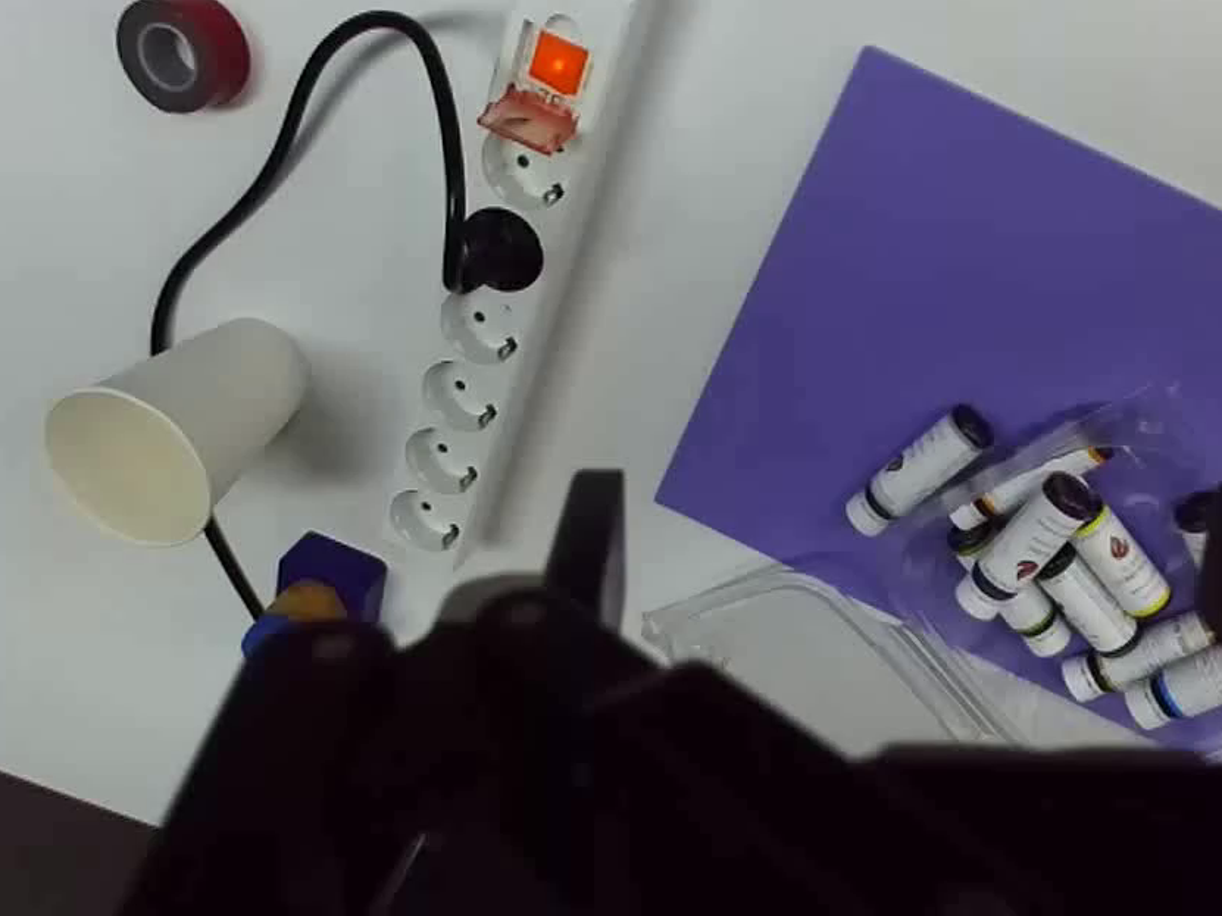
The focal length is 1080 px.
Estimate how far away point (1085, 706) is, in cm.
57.6
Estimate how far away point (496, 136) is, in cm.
46.7
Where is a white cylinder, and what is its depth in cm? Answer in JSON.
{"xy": [159, 433], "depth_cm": 52.2}
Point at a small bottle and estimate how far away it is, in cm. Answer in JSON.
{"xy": [956, 440], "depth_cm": 48.8}
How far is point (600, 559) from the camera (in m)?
0.129
